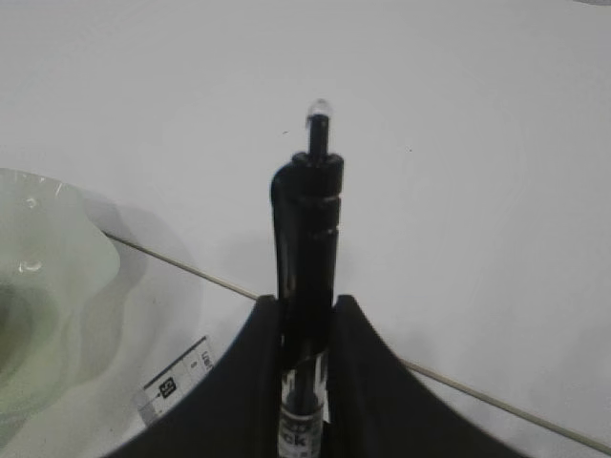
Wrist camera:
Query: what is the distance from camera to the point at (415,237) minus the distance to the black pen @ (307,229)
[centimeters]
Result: Approximately 26 centimetres.
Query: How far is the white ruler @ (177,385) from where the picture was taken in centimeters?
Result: Looks like 15 centimetres.
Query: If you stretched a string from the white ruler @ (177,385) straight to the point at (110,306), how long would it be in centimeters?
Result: approx 20 centimetres
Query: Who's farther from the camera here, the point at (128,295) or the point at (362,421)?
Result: The point at (128,295) lies farther out.
